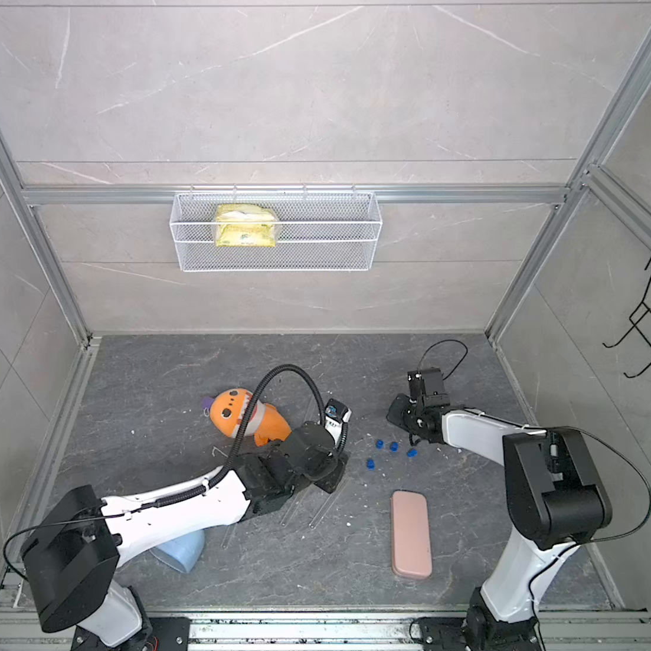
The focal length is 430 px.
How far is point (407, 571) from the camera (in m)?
0.808
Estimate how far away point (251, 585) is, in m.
0.817
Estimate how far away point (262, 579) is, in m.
0.822
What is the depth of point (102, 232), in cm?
102.6
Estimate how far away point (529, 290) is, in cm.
111.6
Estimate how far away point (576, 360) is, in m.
0.965
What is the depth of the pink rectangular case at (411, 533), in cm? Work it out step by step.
True size ≈ 16.5 cm
Edges: (411, 491), (411, 575)
Size in pixels = 575 − 491 = 84 px
Depth = focal length × true size / size in pixels = 430 × 16.5 / 84 = 84.5 cm
